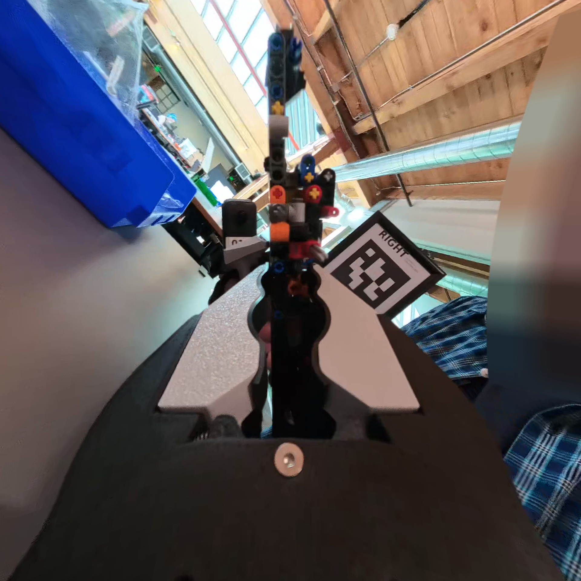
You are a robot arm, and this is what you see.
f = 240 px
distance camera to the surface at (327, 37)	331.8 centimetres
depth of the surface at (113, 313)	20.0 centimetres
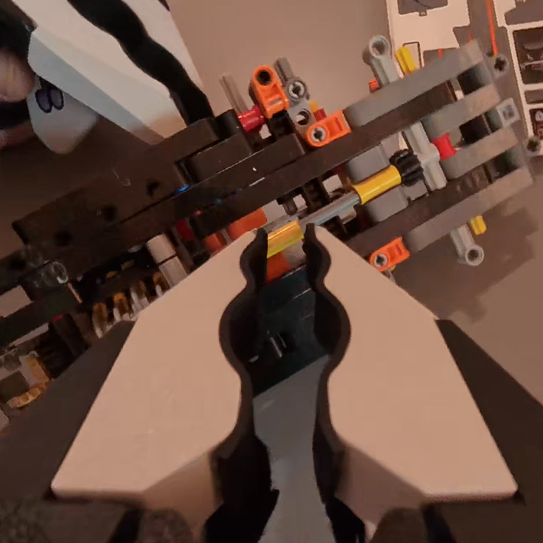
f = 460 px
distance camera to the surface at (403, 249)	16.0 centimetres
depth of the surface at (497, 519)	5.9 centimetres
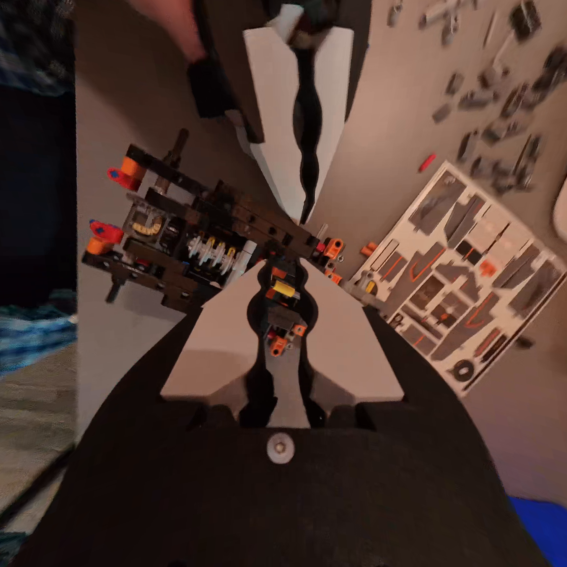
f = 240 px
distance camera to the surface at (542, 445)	24.9 centimetres
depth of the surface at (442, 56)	19.7 centimetres
